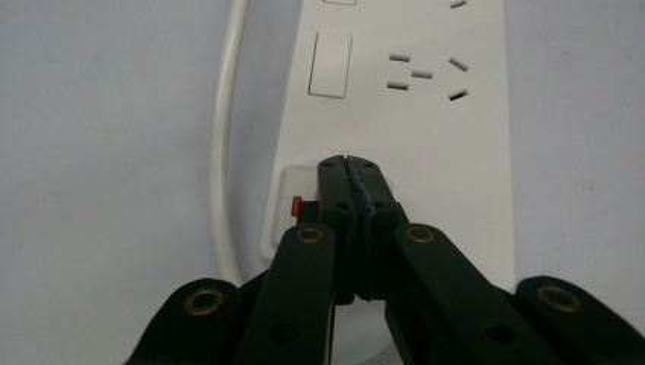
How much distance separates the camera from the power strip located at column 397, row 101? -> approximately 0.123 m
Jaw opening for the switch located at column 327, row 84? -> approximately 0.013 m
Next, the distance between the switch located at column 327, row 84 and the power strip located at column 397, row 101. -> approximately 0.027 m
